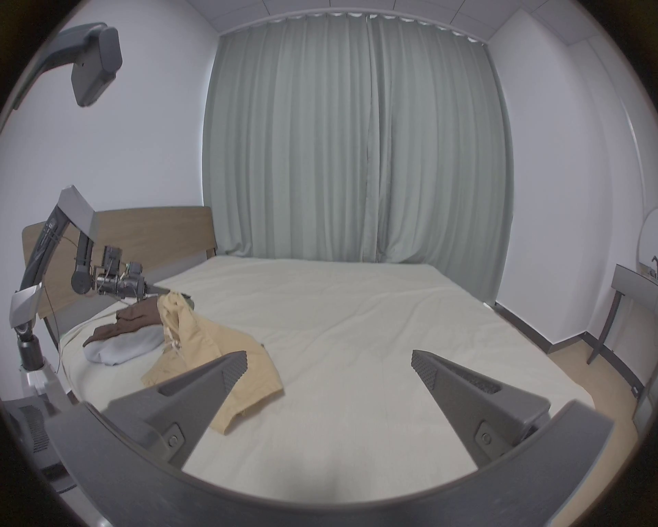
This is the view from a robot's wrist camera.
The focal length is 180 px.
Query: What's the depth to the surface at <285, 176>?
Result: 133.7 centimetres
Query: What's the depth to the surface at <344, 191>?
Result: 134.3 centimetres
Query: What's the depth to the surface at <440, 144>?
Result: 110.6 centimetres
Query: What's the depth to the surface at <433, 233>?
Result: 132.1 centimetres
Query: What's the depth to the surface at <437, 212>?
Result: 127.0 centimetres
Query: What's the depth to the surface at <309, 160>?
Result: 127.9 centimetres
